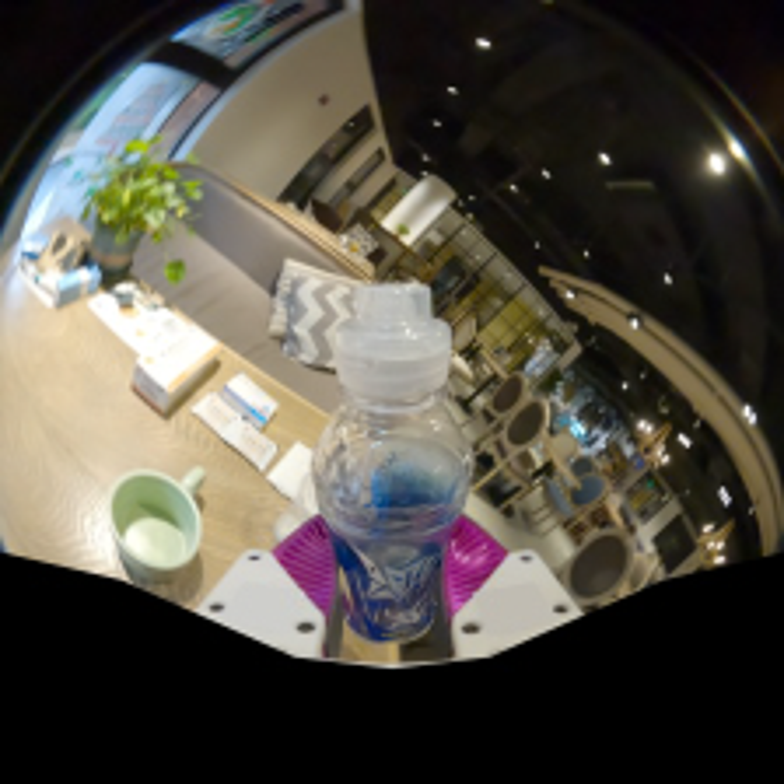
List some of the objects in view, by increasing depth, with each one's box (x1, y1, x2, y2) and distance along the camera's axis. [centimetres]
1. white tissue box: [133, 326, 220, 413]; 33.1 cm
2. gray chevron pillow: [284, 276, 354, 371]; 118.8 cm
3. round chair: [560, 528, 634, 609]; 121.5 cm
4. gray sofa: [133, 164, 360, 413]; 123.4 cm
5. round chair: [472, 399, 550, 490]; 238.6 cm
6. round chair: [483, 374, 528, 424]; 286.2 cm
7. round chair: [570, 472, 609, 508]; 291.0 cm
8. round chair: [546, 480, 574, 518]; 306.0 cm
9. round chair: [550, 430, 581, 462]; 317.5 cm
10. round chair: [570, 455, 595, 476]; 334.1 cm
11. round chair: [452, 315, 476, 354]; 385.4 cm
12. white lamp shade: [382, 175, 455, 245]; 432.7 cm

